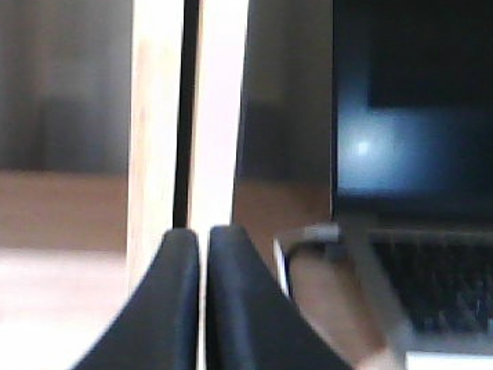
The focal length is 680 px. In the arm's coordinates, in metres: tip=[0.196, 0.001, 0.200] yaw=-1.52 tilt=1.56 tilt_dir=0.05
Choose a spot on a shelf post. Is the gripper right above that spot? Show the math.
Shelf post: at (178, 10)
Where the gripper would land: (200, 273)
Gap right in the image ≈ -0.005 m
Gap up in the image ≈ 0.136 m
Image right, in the arm's axes = (cos(yaw), sin(yaw)) = (cos(-1.52), sin(-1.52)) = (0.051, -0.999)
Image up, in the arm's axes = (-sin(yaw), cos(yaw)) = (0.999, 0.051)
Move = gap right × image right + gap up × image up = -0.005 × (0.051, -0.999) + 0.136 × (0.999, 0.051) = (0.136, 0.012) m
Goal = tip + move = (0.196, 0.001) + (0.136, 0.012) = (0.332, 0.013) m
Distance to move = √(0.136² + 0.012²) = 0.137 m
Lined up (within 0.02 m)? 0.137 ≥ 0.02, so no
